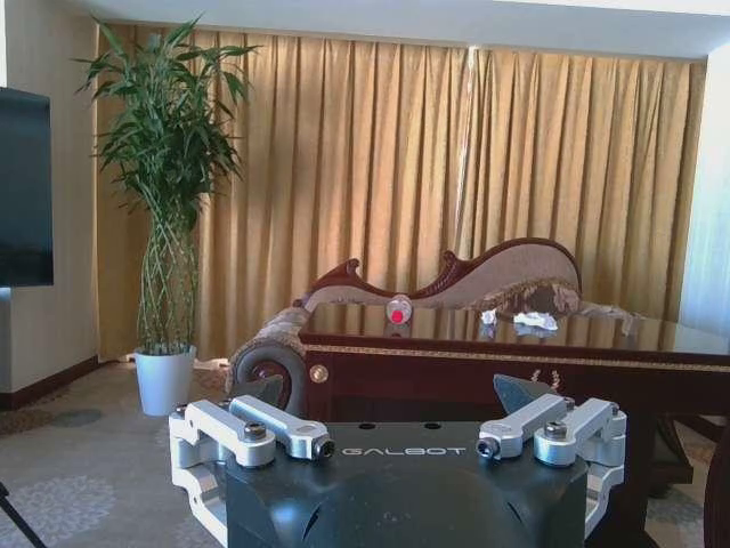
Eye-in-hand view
Question: Note to self: check how much farther the point at [597, 98] is from the camera than the point at [566, 283]. Measure in metres.
Answer: The point at [597, 98] is farther by 0.7 meters.

Question: Note to self: check how much farther the point at [233, 57] is from the camera than the point at [649, 505]. Measure in metres.
Answer: The point at [233, 57] is farther by 1.2 meters.

Question: Which has the lower depth value, the point at [366, 291] or the point at [229, 177]?
Answer: That's the point at [366, 291].

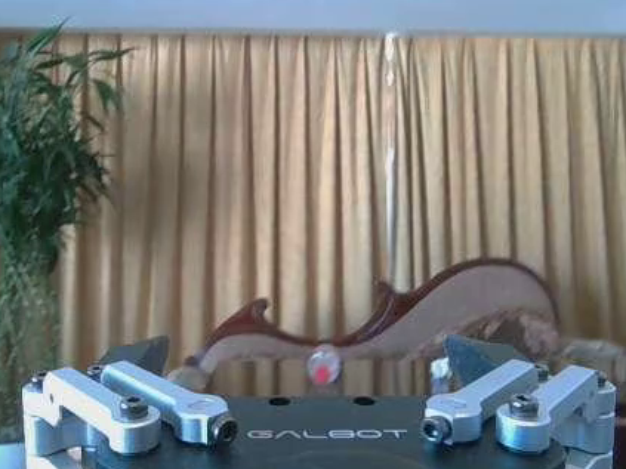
Question: Which has the lower depth value, the point at [31, 9] or the point at [555, 102]?
Answer: That's the point at [31, 9].

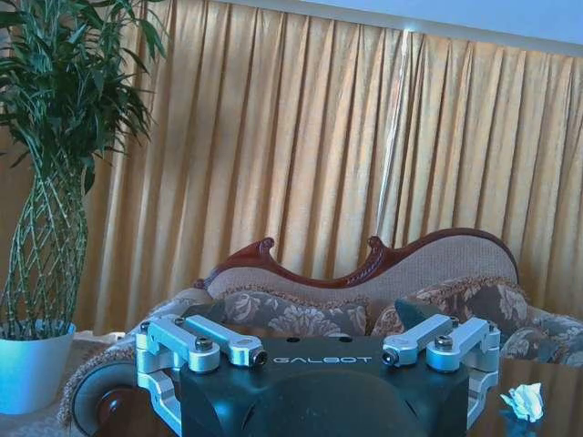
Question: Which has the lower depth value, the point at [77, 334] or the point at [66, 358]?
Answer: That's the point at [66, 358].

